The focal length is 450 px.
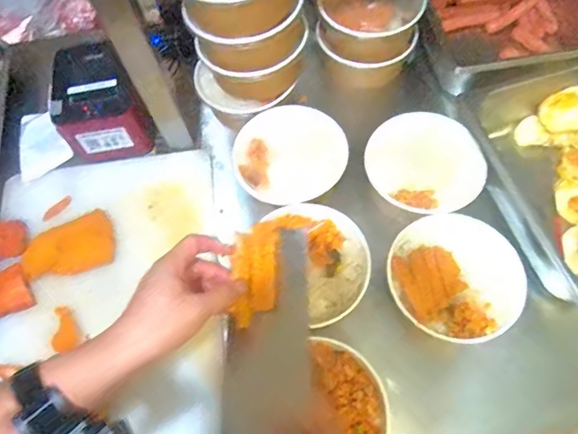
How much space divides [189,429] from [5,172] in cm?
47.7

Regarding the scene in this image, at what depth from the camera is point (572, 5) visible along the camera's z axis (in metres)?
0.765

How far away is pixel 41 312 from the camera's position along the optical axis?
599 millimetres

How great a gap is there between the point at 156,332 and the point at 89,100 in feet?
1.404

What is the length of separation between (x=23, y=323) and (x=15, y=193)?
0.680 ft

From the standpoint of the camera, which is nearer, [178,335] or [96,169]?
[178,335]

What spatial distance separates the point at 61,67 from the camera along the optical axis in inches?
26.15

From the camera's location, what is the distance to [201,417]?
0.528 meters

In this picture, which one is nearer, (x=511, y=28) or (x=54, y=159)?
(x=54, y=159)

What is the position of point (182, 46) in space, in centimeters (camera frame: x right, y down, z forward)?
(-18.9, -30.2, 79.0)

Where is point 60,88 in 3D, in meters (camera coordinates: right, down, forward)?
(-0.333, -0.188, 0.650)

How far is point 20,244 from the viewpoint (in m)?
0.653

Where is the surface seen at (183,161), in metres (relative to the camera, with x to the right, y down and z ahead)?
(-0.161, -0.085, 0.679)

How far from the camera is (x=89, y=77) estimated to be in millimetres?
667

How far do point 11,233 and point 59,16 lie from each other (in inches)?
44.04

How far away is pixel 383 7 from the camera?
2.216 feet

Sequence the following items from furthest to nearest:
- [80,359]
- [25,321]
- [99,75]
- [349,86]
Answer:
[349,86] > [99,75] > [25,321] > [80,359]

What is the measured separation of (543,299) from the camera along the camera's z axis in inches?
24.34

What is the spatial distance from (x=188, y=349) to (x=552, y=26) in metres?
0.803

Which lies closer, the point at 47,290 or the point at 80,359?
the point at 80,359

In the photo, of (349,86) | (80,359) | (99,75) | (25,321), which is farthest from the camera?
(349,86)

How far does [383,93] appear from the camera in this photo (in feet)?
2.516

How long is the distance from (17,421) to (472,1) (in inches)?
35.54
